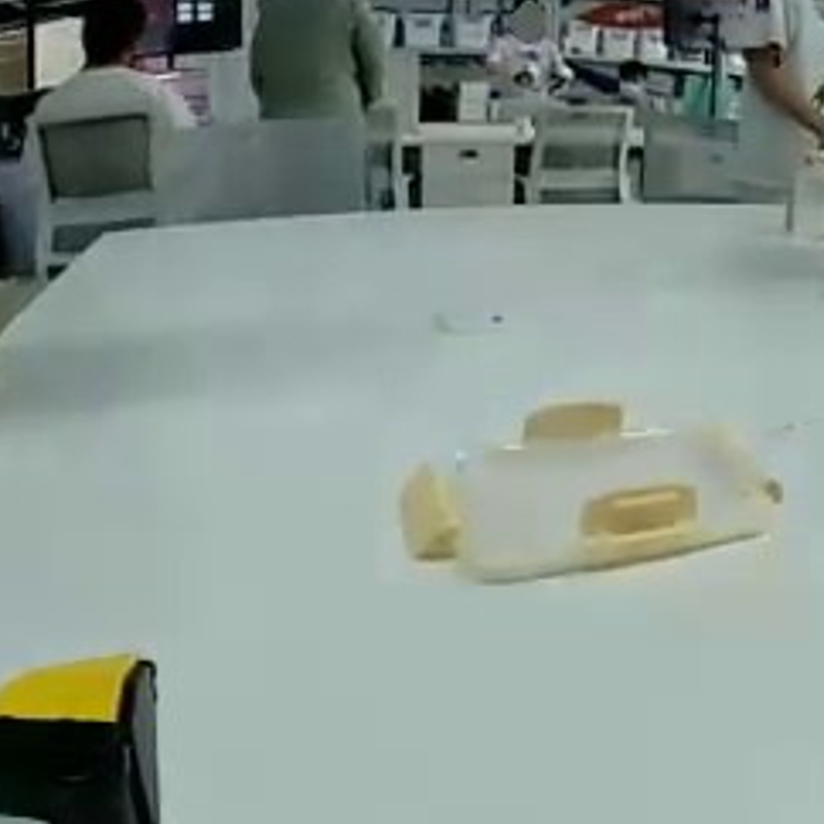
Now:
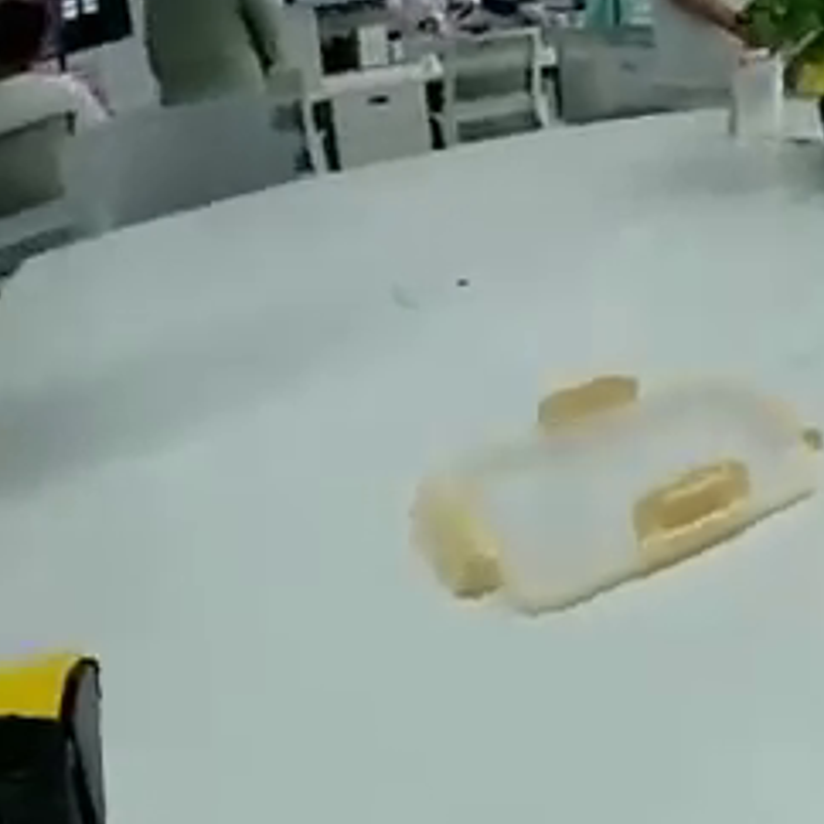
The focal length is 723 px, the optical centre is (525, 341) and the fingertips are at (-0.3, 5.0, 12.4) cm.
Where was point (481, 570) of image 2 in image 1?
[445, 540]
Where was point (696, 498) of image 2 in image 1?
[644, 510]
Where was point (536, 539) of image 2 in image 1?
[493, 520]
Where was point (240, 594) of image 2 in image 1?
[231, 530]
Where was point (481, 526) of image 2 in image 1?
[449, 501]
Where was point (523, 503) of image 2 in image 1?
[487, 486]
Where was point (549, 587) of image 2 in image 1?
[501, 560]
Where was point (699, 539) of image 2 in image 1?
[647, 549]
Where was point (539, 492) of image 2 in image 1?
[504, 479]
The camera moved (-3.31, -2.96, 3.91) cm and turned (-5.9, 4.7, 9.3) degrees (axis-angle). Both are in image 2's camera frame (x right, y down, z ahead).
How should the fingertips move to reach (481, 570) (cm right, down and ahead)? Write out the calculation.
In image 1: (445, 540)
Lens distortion: small
Without the rotation = (445, 540) rotated by (5.9, -4.7, -9.3) degrees = (414, 479)
Parallax in y = 479 - 570 = -91 px
Pixels from centre = 479 - 341 = 138 px
Depth = (focal length * move down - pixels from centre * move ahead) / parallax = (723 * (-2.96) - 138 * 3.91) / (-91) = (-2140.08 - 539.58) / (-91) = -2679.66 / (-91) = 29.4 cm
Right of the camera ~ -1.8 cm
Down from the camera ~ 9.7 cm
From the fingertips = (right, down, depth) - fingertips = (-1.8, 9.7, 29.4) - (-0.3, 5.0, 12.4) = (-1.5, 4.7, 17.0) cm
Is that point where the fingertips would close? no
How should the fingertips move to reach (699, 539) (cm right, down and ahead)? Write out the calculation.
In image 1: (647, 549)
Lens distortion: small
Without the rotation = (647, 549) rotated by (5.9, -4.7, -9.3) degrees = (610, 452)
Parallax in x = 610 - 699 = -89 px
Pixels from centre = 610 - 525 = 85 px
Depth = (focal length * move right - pixels from centre * move ahead) / parallax = (723 * (-3.31) - 85 * 3.91) / (-89) = (-2393.13 - 332.35) / (-89) = -2725.48 / (-89) = 30.6 cm
Right of the camera ~ 7.8 cm
Down from the camera ~ 8.8 cm
From the fingertips = (right, down, depth) - fingertips = (7.8, 8.8, 30.6) - (-0.3, 5.0, 12.4) = (8.1, 3.8, 18.2) cm
Is that point where the fingertips would close? no
